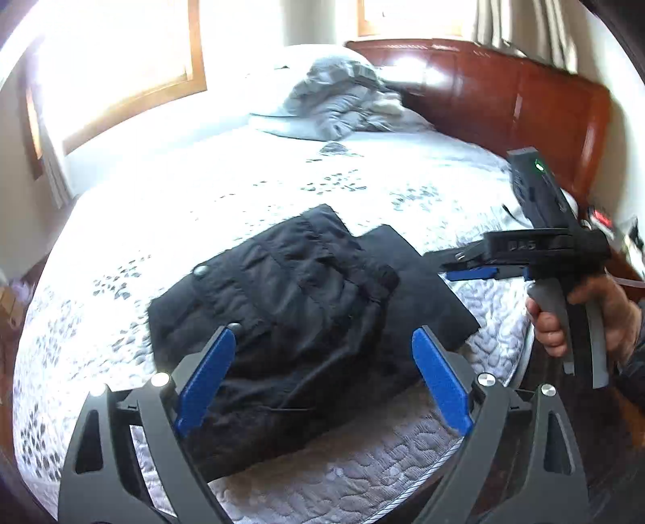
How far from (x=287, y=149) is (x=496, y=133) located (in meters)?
1.120

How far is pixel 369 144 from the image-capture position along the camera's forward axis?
0.854 metres

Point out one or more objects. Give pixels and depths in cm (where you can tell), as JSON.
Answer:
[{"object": "quilted bed", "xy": [202, 194], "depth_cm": 64.4}, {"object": "pillow", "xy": [335, 97], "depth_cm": 89.7}, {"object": "dark red wooden headboard", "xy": [524, 97]}]

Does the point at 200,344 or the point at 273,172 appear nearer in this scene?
the point at 200,344

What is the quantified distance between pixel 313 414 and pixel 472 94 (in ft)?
5.176

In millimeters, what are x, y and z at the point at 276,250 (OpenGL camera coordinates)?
(-52, 17, -271)

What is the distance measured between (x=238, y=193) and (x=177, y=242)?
22.5cm

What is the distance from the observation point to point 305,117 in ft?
3.130

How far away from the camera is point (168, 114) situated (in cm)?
127.5

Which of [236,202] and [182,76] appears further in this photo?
[182,76]

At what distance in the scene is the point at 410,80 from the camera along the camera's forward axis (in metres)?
1.147

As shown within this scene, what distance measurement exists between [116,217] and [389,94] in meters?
1.324

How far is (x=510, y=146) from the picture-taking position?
94.1cm

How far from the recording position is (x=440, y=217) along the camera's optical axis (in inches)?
18.68

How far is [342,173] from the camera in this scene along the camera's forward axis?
26.32 inches

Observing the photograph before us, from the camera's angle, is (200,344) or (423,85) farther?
(423,85)

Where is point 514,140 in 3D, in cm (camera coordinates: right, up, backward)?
(103.0, 67.8, -90.6)

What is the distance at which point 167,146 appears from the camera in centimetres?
138.8
